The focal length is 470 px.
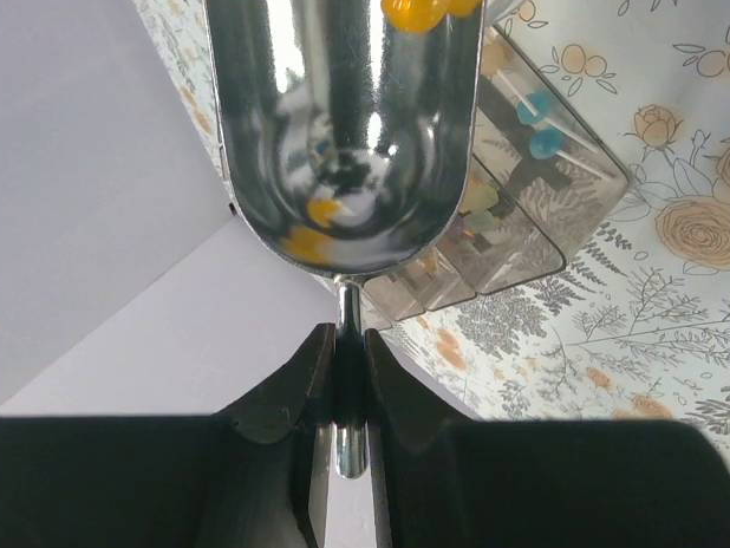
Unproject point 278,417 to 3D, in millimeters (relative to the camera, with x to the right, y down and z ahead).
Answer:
(-14, 23, 75)

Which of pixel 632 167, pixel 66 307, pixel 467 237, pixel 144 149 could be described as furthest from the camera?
pixel 66 307

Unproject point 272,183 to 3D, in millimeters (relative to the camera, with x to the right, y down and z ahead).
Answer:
(-24, -24, 121)

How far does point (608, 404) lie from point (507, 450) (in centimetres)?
39.5

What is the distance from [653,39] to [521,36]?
0.06 meters

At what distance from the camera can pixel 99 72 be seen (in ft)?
1.83

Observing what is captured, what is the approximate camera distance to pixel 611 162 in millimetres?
219

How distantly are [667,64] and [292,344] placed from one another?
0.65 meters

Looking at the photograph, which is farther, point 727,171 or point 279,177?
point 727,171

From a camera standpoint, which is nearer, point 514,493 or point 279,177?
point 514,493

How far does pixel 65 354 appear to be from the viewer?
772 mm

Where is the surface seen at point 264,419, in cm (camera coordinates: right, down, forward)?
(-1.6, 2.3, 7.4)

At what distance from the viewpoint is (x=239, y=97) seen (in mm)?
110

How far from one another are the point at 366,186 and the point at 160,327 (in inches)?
30.02

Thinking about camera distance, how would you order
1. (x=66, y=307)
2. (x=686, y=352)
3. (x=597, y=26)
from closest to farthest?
1. (x=597, y=26)
2. (x=686, y=352)
3. (x=66, y=307)

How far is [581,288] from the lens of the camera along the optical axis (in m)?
0.30

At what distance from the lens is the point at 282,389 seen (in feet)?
0.30

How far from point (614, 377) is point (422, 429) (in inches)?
12.75

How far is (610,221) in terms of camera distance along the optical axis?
246 mm

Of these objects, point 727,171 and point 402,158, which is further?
point 727,171

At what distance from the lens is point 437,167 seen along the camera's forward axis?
0.12m

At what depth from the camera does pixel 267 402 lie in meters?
0.08

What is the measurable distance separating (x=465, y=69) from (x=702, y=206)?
6.28 inches
